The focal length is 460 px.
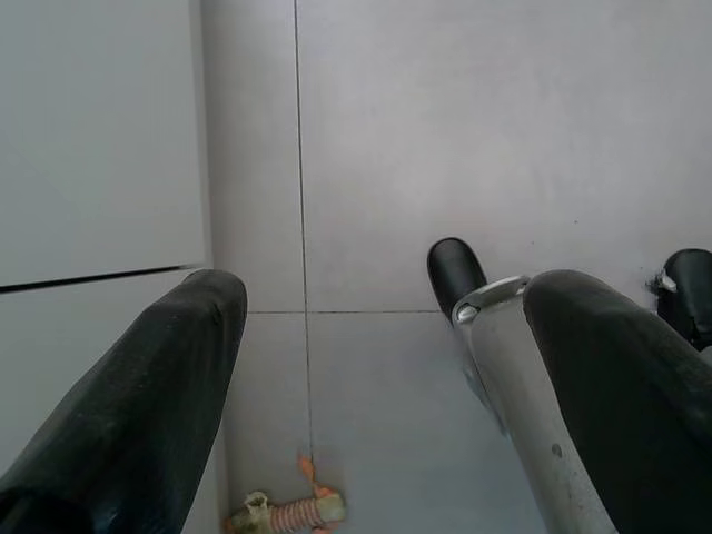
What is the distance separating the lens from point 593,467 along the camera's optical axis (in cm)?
8.3

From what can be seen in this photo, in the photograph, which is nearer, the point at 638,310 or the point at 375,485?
the point at 638,310

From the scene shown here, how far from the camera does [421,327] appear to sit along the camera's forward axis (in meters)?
0.651

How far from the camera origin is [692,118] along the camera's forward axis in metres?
0.582

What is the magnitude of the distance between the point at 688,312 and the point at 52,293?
0.717 metres

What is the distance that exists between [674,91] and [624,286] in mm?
259

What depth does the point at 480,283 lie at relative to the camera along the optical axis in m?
0.598

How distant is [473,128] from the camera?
61.4 centimetres

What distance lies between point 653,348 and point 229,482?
759 mm

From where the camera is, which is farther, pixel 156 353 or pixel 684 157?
pixel 684 157

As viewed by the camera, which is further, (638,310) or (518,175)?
(518,175)

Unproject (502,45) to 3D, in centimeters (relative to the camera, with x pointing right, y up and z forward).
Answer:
(19.0, 29.8, 60.0)

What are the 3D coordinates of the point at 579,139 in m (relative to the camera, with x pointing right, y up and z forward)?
(0.293, 0.172, 0.600)

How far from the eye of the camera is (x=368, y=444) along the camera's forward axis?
0.676 meters

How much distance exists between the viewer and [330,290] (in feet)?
2.169

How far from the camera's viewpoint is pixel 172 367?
2.62 inches

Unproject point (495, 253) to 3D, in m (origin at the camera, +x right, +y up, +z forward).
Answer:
(0.189, 0.020, 0.628)

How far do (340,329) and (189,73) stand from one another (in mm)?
407

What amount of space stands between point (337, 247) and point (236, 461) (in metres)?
0.374

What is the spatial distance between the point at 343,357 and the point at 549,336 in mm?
593

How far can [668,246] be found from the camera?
59.7cm
